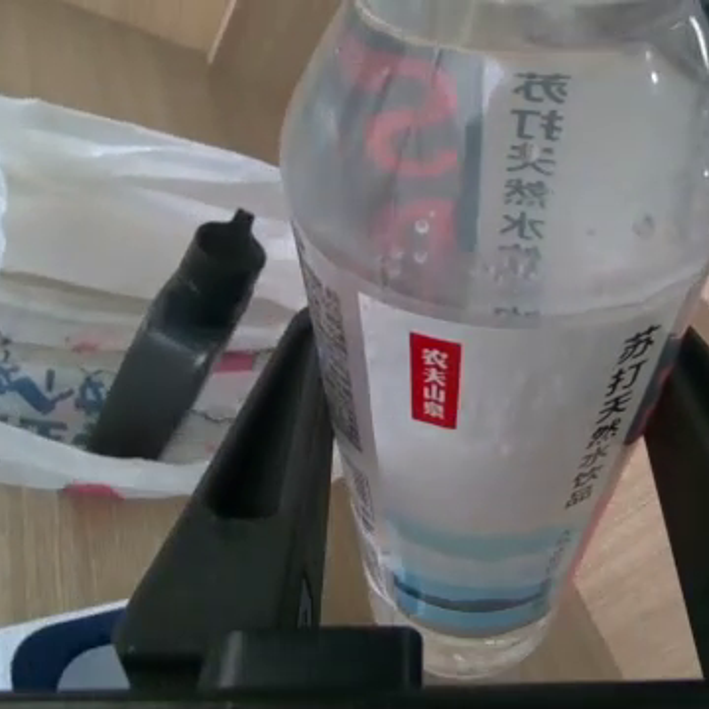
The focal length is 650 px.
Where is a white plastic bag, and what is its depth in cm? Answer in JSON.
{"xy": [2, 213], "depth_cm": 27.9}
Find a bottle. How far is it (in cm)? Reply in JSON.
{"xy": [511, 237], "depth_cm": 7.0}
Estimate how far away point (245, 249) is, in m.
0.287
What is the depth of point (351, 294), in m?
0.078
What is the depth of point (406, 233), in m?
0.072
